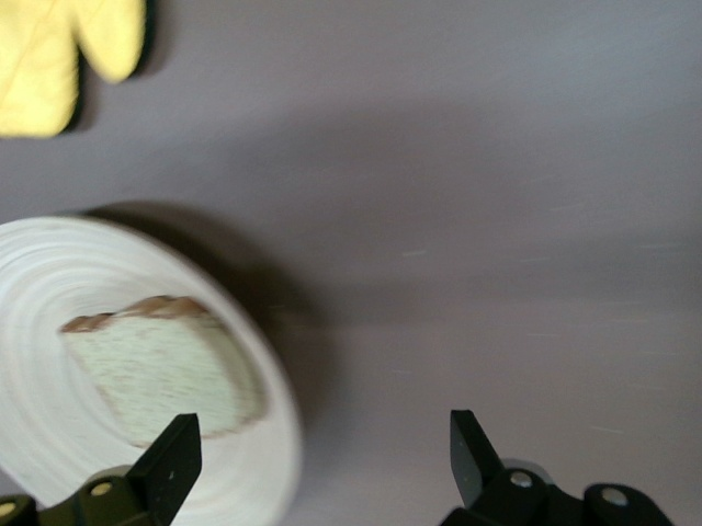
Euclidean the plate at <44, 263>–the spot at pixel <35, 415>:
16.7 centimeters
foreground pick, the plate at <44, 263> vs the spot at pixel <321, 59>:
The spot at pixel <321, 59>
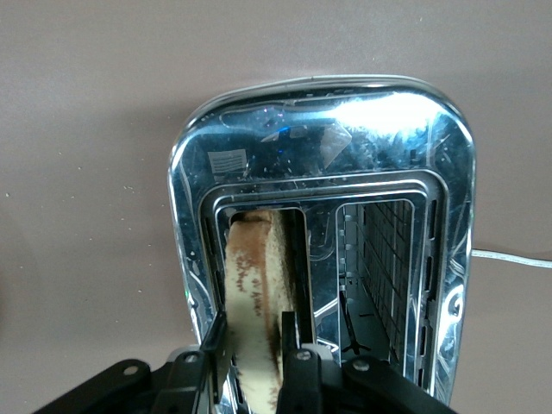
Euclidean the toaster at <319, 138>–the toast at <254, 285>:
7.0 centimeters
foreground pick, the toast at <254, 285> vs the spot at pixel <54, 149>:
The toast at <254, 285>
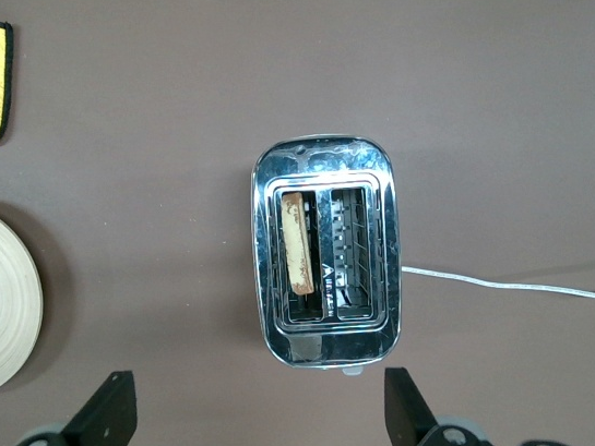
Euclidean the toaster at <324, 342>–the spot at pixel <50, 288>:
44.7 centimeters
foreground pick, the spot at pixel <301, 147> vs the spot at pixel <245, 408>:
The spot at pixel <301, 147>
